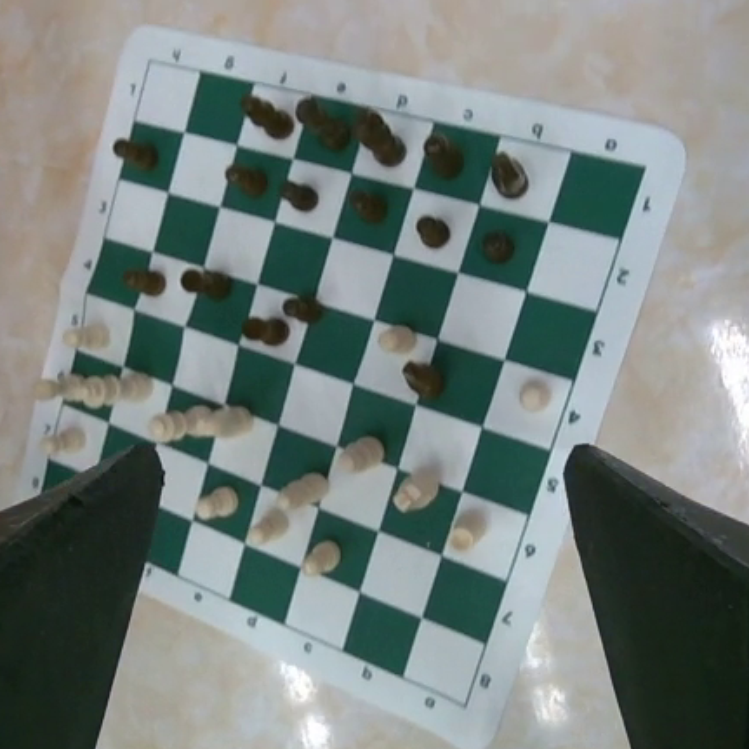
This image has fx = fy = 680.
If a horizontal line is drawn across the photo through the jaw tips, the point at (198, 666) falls below it.
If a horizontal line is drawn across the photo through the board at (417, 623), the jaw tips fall above it.
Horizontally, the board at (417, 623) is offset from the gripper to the right.
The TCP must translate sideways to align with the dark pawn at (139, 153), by 137 mm to the left.
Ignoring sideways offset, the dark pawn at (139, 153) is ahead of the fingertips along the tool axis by 273 mm.
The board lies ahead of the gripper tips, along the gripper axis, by 52 mm.
